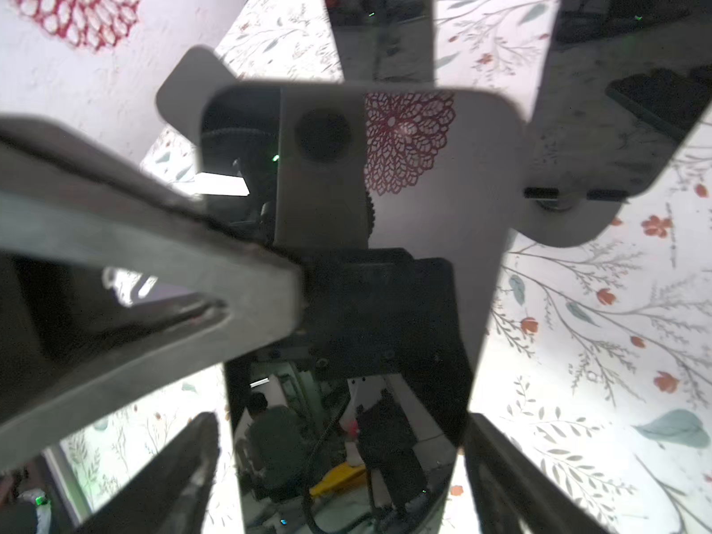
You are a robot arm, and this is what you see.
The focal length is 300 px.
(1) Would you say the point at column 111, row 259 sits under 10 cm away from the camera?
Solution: Yep.
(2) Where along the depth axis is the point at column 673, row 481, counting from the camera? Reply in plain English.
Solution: That's 18.7 cm.
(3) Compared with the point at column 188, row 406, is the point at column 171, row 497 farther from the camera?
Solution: Nope.
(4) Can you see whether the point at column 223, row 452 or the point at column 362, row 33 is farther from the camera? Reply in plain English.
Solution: the point at column 223, row 452
